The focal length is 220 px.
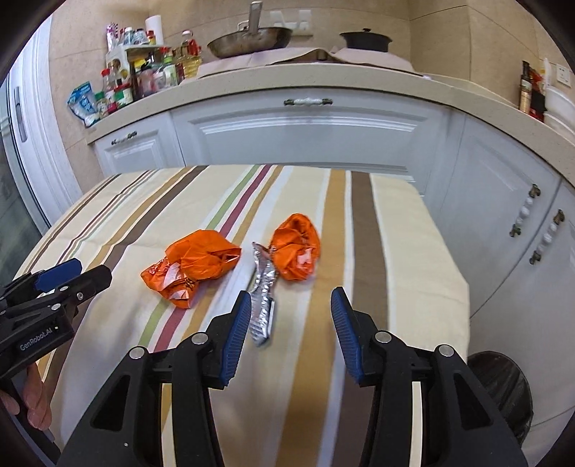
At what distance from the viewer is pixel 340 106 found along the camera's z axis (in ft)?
1.542

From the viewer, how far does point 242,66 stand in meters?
0.491

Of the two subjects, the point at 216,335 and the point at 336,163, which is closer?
the point at 216,335

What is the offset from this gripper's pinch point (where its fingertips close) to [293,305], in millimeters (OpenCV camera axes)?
(1, 11, 32)

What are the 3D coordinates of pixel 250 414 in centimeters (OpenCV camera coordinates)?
(-2.4, 10.6, 10.2)

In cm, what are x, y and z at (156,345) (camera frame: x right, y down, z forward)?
(-10.5, 8.1, 13.6)

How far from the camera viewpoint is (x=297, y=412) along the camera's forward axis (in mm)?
103

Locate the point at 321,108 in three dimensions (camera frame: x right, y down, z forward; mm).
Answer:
(79, -337, 483)

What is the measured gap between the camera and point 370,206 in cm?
25.1

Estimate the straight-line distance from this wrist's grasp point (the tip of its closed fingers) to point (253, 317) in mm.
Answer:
31

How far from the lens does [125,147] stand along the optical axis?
1.767 ft

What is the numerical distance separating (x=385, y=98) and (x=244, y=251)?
52.4 cm

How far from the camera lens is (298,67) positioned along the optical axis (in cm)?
39.6

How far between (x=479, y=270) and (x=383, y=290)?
0.450m

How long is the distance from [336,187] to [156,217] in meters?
0.252

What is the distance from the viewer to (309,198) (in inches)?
10.59

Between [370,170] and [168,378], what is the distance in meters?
0.654

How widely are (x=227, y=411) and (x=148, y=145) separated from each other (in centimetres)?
72.5

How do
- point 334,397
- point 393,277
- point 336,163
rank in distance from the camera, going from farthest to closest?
point 336,163 > point 393,277 > point 334,397

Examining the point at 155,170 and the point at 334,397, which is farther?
the point at 155,170

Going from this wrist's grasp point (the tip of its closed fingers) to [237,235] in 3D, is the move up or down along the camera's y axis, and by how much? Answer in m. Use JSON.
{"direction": "up", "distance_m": 0.043}

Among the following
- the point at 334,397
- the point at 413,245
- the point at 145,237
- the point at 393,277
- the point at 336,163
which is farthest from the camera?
the point at 336,163

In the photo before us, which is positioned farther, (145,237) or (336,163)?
(336,163)

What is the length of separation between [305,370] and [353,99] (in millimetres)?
568

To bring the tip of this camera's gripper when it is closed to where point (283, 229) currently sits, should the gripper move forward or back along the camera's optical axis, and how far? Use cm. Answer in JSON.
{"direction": "forward", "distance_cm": 4.3}

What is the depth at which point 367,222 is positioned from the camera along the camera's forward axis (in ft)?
0.751

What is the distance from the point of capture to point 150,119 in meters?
0.483
